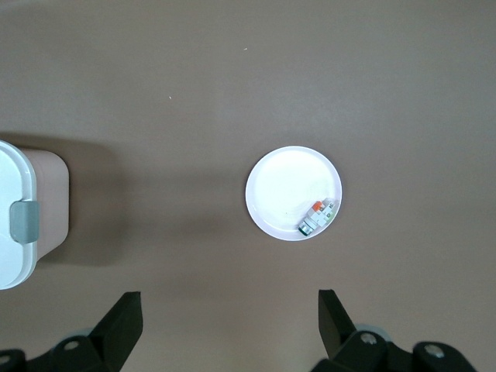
How far in front of the tool tip does the white lidded box at pixel (15, 178) sit along the gripper's axis, ignoring sideways offset? Answer in centimetres. Number only. 29
The white plate at pixel (282, 186) sideways from the fingers: how far? Answer in centimetres. right: 8
Which way should I jog the tool to line it up with the white lidded box at pixel (15, 178), left or right? left
Find the distance between the white plate at pixel (282, 186) and the camera. Answer in centimetres. Number only. 59
